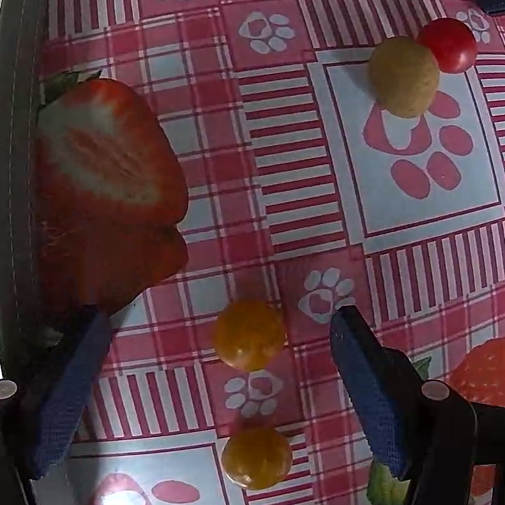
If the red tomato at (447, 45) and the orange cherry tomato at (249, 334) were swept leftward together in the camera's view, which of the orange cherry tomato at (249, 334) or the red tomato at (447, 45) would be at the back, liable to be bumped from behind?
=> the red tomato
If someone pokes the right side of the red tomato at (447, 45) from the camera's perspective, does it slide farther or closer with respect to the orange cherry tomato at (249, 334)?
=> closer
